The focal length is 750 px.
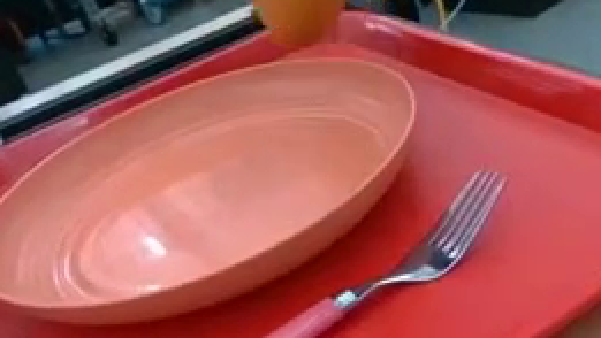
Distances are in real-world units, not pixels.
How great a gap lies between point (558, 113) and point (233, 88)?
224 mm

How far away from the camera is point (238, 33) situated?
701mm

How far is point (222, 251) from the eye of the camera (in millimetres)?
400

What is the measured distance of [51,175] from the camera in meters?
0.489

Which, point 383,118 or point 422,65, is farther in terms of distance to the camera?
point 422,65

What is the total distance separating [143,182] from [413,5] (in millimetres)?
345

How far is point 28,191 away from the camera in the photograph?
0.473 metres

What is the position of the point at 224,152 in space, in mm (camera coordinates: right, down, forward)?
(-46, -9, 497)

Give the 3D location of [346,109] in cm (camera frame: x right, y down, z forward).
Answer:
(3.0, -3.6, 46.6)

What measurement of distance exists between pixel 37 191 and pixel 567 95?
1.031ft

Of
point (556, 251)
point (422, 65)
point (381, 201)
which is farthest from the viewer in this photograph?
point (422, 65)

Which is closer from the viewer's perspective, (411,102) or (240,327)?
(240,327)

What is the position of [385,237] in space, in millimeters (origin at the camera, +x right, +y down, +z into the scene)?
(43, 34, 368)

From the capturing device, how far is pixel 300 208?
0.410 meters

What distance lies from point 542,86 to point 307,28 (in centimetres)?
21.4

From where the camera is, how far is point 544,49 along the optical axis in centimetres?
262.0

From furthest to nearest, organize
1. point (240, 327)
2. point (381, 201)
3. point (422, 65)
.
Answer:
point (422, 65), point (381, 201), point (240, 327)

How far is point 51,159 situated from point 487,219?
28.5 cm

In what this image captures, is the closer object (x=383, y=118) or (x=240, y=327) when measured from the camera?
(x=240, y=327)

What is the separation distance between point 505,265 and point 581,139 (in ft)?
0.361

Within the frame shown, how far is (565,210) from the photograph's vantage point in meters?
0.338

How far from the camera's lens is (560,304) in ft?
0.846

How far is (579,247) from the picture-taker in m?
0.311
